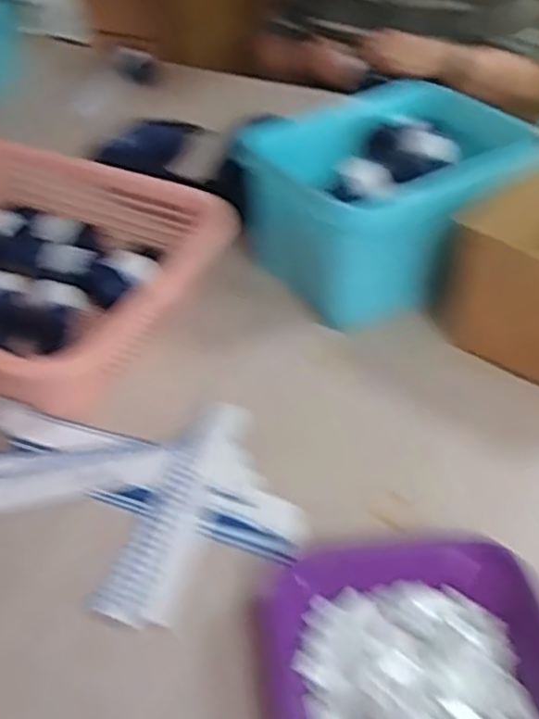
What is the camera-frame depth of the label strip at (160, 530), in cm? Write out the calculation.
Edges: (220, 403), (125, 625)
Real size across the view ≈ 20.0 cm
Apparent size = sqrt((220 - 125)^2 + (625 - 403)^2) = 241 px
Focal length ≈ 690 px
Distance from the camera = focal length * real size / apparent size = 690 * 20.0 / 241 = 57.3 cm
